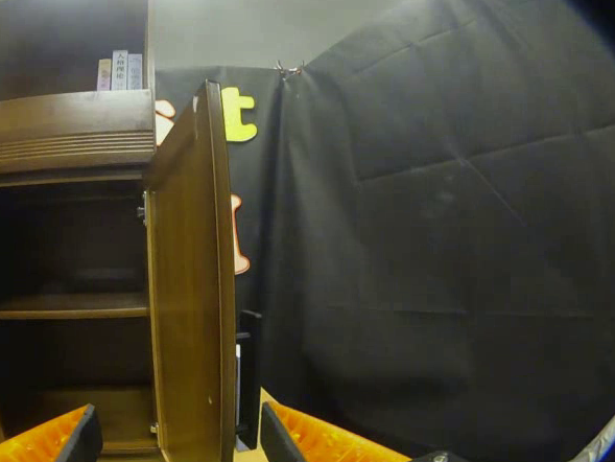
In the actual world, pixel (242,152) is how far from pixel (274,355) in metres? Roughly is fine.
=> 0.84 m
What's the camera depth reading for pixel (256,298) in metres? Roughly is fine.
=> 1.16 m
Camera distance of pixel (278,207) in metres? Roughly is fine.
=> 1.19 m
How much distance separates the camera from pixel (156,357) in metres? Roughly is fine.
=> 0.43 m
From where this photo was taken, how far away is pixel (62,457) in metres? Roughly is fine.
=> 0.07 m
